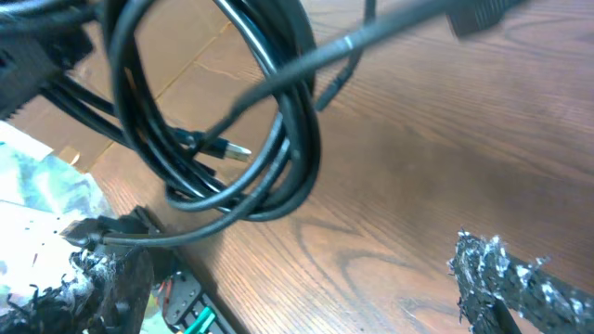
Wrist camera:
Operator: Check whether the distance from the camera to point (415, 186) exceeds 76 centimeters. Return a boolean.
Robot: False
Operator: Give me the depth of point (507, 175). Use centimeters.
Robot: 38.6 centimeters
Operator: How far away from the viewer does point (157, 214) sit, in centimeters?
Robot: 64.2 centimeters
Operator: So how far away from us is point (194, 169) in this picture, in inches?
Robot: 4.8 inches
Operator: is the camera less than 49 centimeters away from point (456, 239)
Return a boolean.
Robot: True
